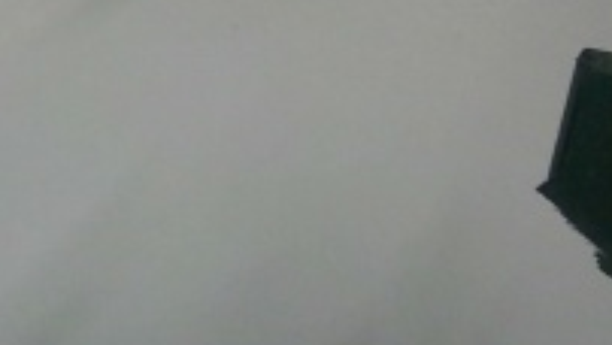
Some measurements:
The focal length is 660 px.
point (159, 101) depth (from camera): 20.6 centimetres
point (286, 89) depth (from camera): 20.5 centimetres
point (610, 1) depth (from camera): 22.0 centimetres
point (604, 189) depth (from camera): 9.0 centimetres
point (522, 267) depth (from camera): 16.2 centimetres
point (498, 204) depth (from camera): 17.4 centimetres
